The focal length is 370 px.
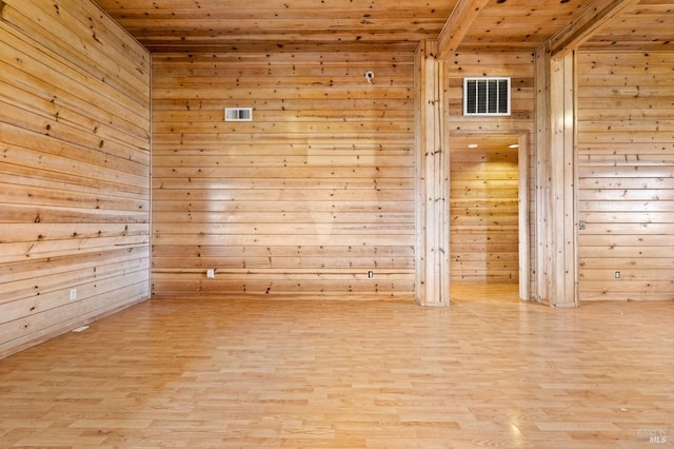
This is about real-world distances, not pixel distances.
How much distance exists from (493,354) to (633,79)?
4361 mm

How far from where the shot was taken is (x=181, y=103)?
4.84 meters

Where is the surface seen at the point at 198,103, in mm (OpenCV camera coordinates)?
(-1822, -1586, 4844)

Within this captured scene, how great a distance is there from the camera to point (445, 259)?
4488 mm

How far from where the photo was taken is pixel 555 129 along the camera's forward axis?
176 inches

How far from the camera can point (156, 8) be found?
12.6 feet

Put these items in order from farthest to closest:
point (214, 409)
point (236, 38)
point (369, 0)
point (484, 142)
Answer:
point (484, 142) → point (236, 38) → point (369, 0) → point (214, 409)

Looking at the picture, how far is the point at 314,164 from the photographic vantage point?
4840mm

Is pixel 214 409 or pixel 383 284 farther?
pixel 383 284

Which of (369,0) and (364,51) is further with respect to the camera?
(364,51)

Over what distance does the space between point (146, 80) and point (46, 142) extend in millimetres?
1989

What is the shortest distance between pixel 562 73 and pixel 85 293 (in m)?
5.87

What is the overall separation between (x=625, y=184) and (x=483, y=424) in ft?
14.6

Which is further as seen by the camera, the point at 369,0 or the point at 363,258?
the point at 363,258

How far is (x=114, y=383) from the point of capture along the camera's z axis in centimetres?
227

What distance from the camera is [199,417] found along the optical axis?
1.87m

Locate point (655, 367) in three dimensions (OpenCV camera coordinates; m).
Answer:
(2.19, 0.98, 2.54)

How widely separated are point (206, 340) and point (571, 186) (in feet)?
14.5

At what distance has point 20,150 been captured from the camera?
2867mm

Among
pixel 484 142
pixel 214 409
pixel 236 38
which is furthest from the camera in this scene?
pixel 484 142

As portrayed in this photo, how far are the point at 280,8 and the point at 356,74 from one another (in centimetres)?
132

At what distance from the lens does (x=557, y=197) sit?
4.48 meters

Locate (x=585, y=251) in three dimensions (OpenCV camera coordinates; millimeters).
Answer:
(3215, 348, 4773)
